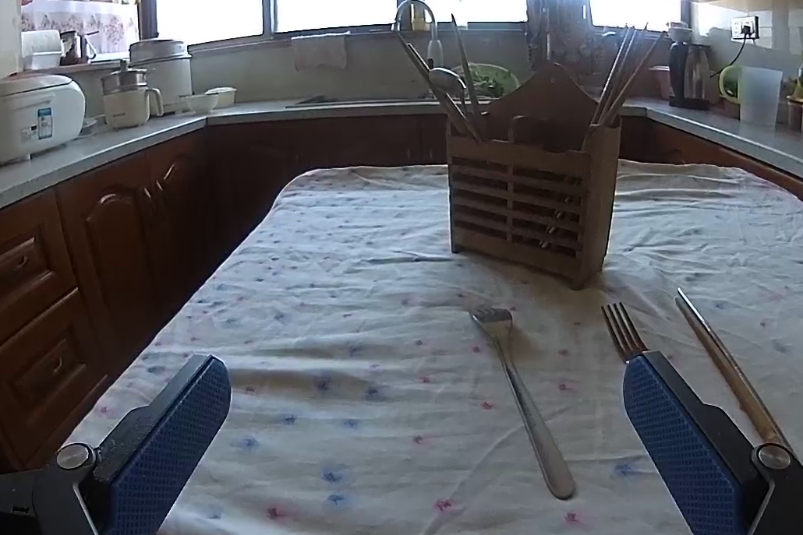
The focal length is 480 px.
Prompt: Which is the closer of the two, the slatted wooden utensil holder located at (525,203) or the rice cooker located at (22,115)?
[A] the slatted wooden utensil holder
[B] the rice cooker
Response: [A] the slatted wooden utensil holder

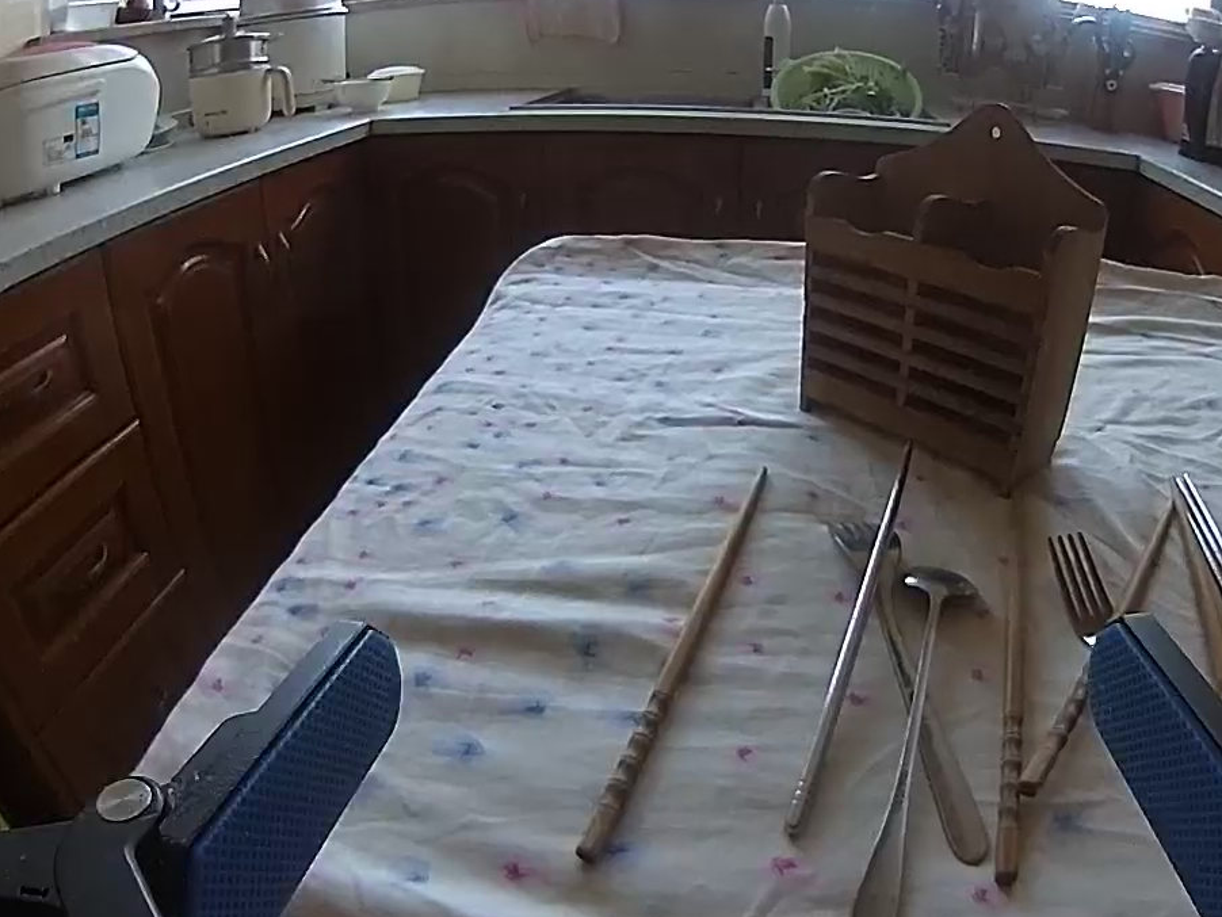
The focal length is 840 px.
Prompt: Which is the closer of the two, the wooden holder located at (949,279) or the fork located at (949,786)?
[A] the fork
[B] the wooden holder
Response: [A] the fork

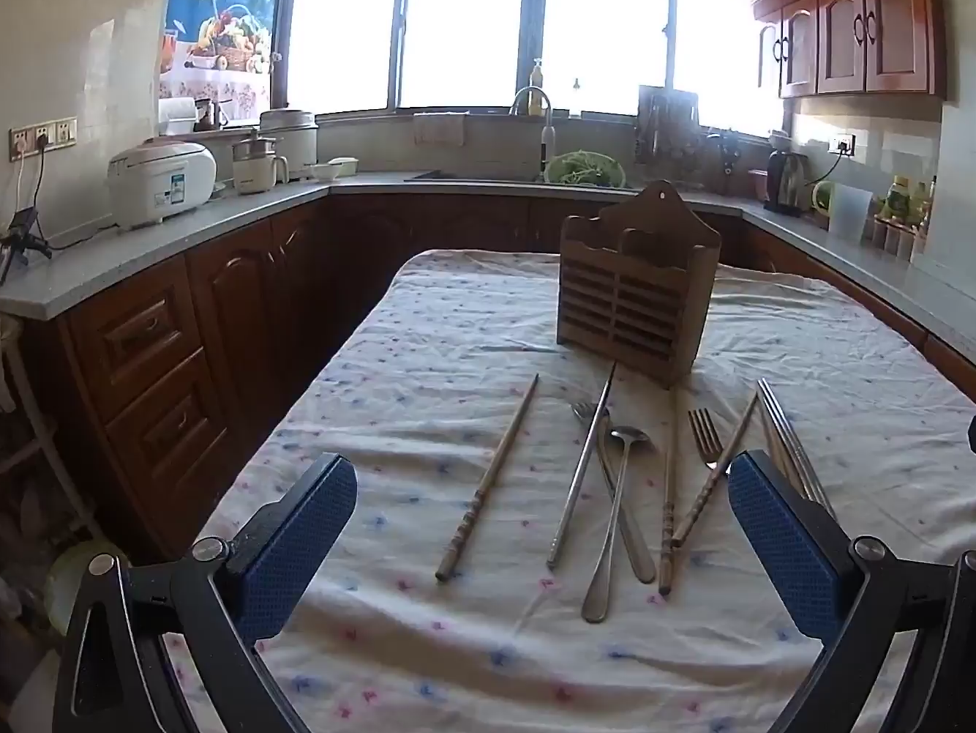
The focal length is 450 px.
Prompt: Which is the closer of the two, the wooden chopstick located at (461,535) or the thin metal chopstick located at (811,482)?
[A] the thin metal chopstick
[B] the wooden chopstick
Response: [B] the wooden chopstick

